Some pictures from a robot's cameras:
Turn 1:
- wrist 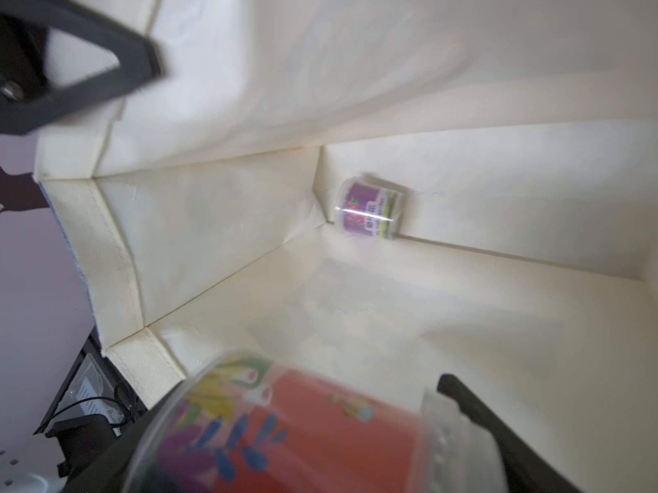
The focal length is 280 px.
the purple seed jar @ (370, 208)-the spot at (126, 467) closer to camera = The spot at (126, 467).
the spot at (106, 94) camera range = 128 mm.
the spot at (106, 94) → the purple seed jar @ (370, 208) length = 242 mm.
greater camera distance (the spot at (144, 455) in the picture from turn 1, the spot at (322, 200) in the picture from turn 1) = The spot at (322, 200) in the picture from turn 1.
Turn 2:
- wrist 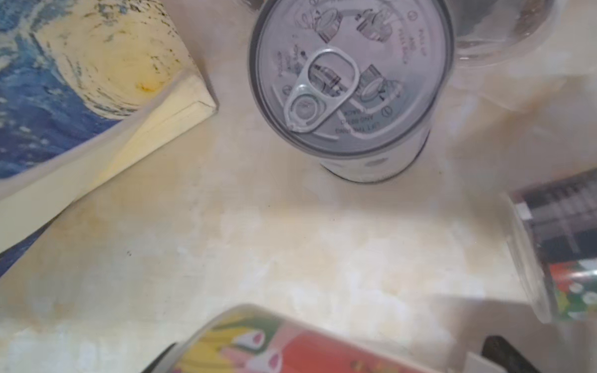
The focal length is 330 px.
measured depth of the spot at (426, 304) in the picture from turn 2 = 175 mm.
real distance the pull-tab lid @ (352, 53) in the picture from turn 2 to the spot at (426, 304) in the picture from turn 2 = 129 mm.
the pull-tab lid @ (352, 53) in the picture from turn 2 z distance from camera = 119 mm.
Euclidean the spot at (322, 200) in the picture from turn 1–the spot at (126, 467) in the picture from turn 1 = 346 mm.
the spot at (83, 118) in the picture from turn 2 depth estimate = 156 mm.
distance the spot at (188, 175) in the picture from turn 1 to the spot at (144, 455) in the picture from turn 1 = 197 mm.
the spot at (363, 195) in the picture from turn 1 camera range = 320 mm.
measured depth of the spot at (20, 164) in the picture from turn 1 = 421 mm.
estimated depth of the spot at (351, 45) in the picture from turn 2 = 119 mm.
